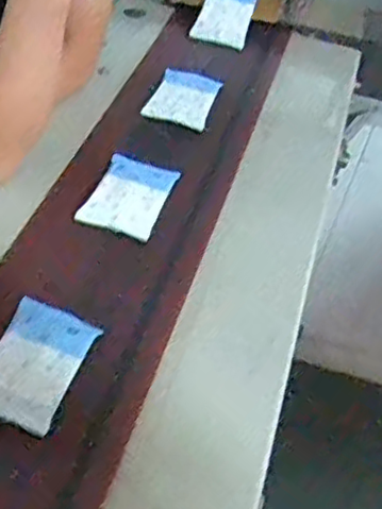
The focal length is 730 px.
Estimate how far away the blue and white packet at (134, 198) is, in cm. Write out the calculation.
Opposite edges: (74, 219), (180, 174)
Actual span ≈ 13.9 cm
Apparent span = √((180 − 74)² + (219 − 174)²) = 115 px
Distance = focal length × actual span / apparent span = 730 × 13.9 / 115 = 88.2 cm
